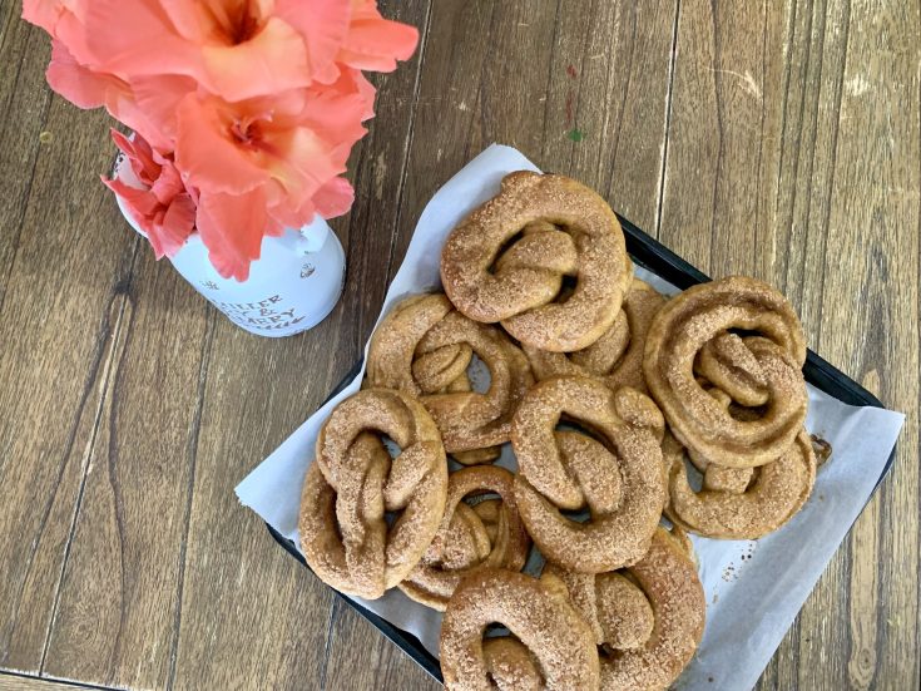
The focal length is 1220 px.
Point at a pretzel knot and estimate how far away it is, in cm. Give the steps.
Position in the image: (371, 492)
Endpoints: (351, 592), (394, 391)
Apparent span = √((394 − 351)² + (592 − 391)²) = 206 px
Actual span ≈ 11.2 cm
Distance = focal length × actual span ÷ apparent span = 1220 × 11.2 ÷ 206 = 66.3 cm
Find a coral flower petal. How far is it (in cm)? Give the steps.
Position in the image: (233, 230)
Endpoints: (233, 195), (233, 277)
Apparent span = 277 − 195 = 82 px
Actual span ≈ 3.5 cm
Distance = focal length × actual span ÷ apparent span = 1220 × 3.5 ÷ 82 = 52.1 cm
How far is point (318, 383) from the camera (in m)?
0.756
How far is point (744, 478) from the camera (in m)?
0.685
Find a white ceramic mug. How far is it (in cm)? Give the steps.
Position in the image: (271, 281)
Endpoints: (125, 218), (341, 294)
Apparent span = √((341 − 125)² + (294 − 218)²) = 229 px
Actual span ≈ 12.5 cm
Distance = focal length × actual span ÷ apparent span = 1220 × 12.5 ÷ 229 = 66.6 cm
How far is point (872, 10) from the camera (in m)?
0.792
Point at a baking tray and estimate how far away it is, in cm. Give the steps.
Position in the image: (682, 280)
Endpoints: (341, 596), (817, 355)
Apparent span = √((817 − 341)² + (596 − 355)²) = 534 px
Actual span ≈ 31.3 cm
Distance = focal length × actual span ÷ apparent span = 1220 × 31.3 ÷ 534 = 71.5 cm
